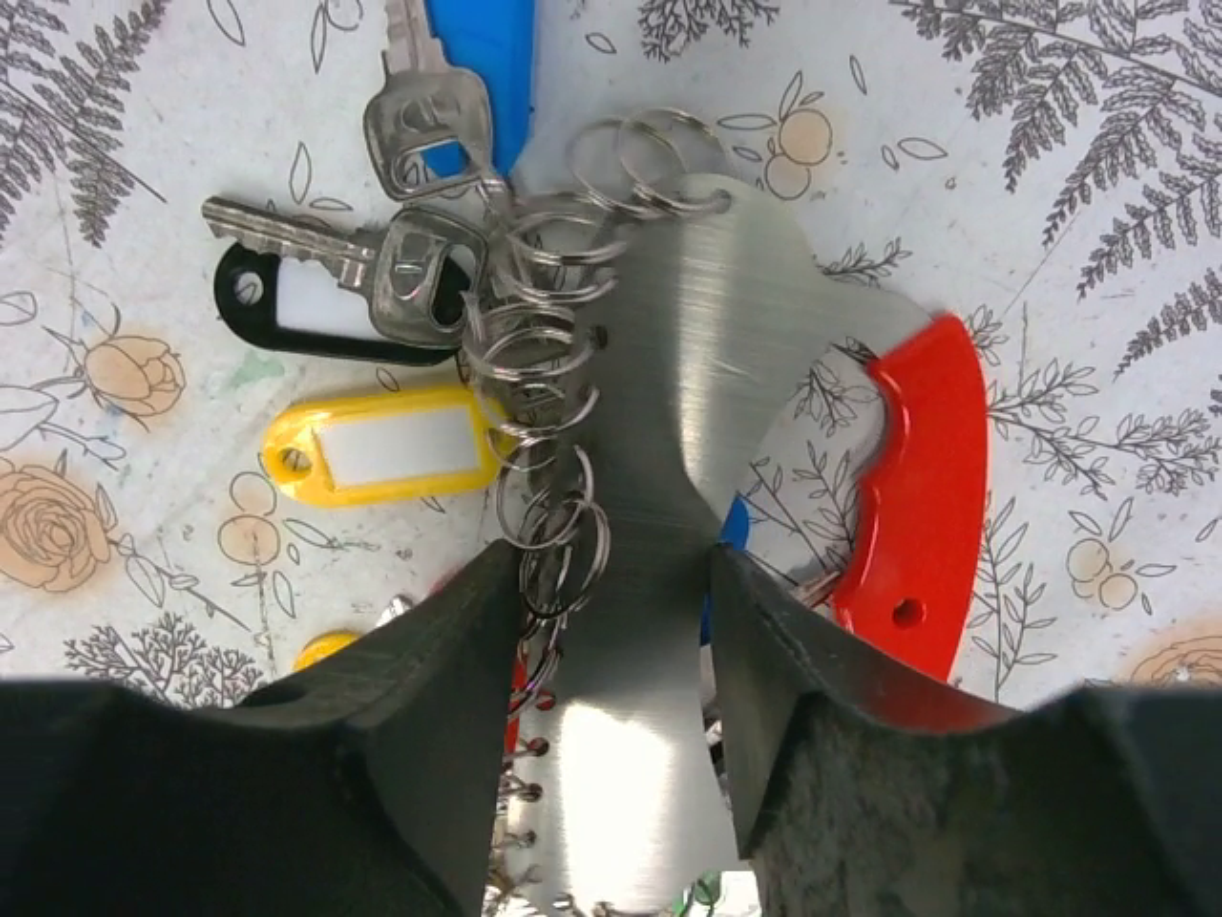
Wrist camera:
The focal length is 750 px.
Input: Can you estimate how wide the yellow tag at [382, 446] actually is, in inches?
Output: 0.8 in
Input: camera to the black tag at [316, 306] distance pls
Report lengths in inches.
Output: 5.6 in
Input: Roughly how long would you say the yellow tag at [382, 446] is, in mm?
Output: 45 mm
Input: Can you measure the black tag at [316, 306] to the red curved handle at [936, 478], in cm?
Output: 12.5 cm
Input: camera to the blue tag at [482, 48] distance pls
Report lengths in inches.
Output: 5.2 in
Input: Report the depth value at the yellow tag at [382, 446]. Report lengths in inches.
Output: 5.8 in
